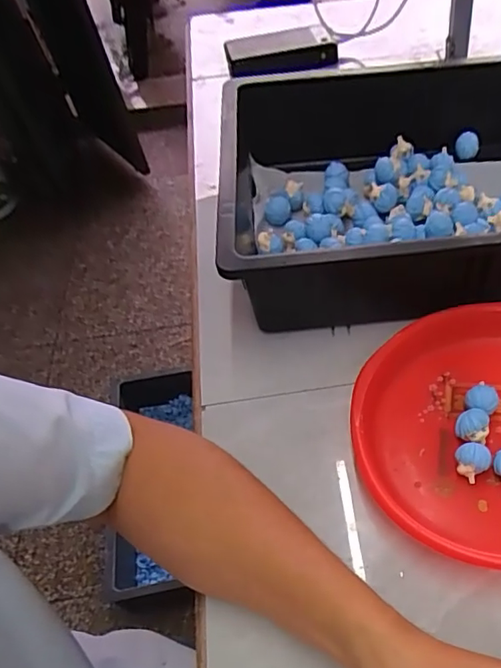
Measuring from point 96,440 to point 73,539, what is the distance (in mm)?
990

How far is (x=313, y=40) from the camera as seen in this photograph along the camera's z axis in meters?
0.880

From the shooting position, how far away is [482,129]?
67.4 centimetres

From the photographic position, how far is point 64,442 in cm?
34.4

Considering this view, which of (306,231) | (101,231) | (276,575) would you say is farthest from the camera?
(101,231)

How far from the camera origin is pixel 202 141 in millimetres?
932

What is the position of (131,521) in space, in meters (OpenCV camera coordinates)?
(-0.081, 0.132, 0.362)

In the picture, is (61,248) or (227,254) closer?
(227,254)

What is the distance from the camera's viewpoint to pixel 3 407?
1.089 feet

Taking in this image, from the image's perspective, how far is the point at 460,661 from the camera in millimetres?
233

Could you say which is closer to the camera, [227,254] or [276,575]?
[276,575]

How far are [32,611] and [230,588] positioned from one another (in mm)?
123

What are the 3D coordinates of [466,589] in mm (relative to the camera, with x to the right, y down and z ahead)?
(155, 183, 325)

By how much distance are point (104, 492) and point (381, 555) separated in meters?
0.202

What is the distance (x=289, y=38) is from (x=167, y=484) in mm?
731

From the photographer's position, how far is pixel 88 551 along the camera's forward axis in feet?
3.929

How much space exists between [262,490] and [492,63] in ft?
1.791

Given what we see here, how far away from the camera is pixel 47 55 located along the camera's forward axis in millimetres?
2204

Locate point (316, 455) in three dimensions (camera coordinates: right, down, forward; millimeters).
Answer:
(57, 106, 438)

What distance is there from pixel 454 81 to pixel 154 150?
1812 mm

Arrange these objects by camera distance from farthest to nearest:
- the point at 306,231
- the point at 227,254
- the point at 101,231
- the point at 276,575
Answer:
the point at 101,231
the point at 306,231
the point at 227,254
the point at 276,575

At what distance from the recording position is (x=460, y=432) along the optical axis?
1.313ft

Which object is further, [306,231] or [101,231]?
[101,231]
